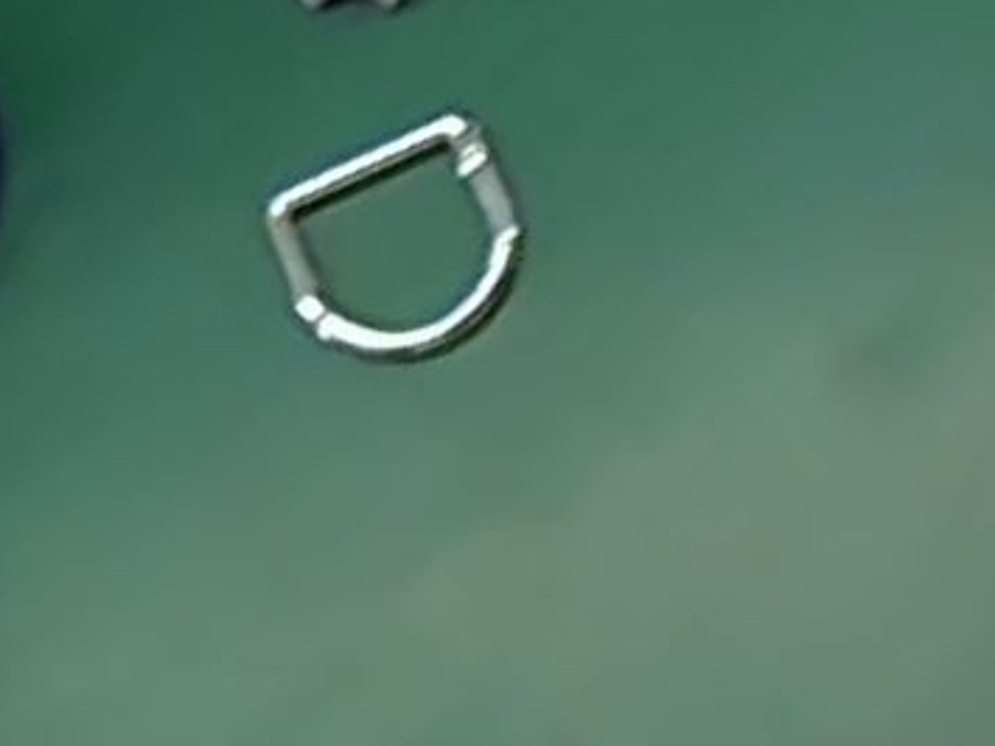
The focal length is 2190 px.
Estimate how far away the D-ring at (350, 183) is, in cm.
31.3
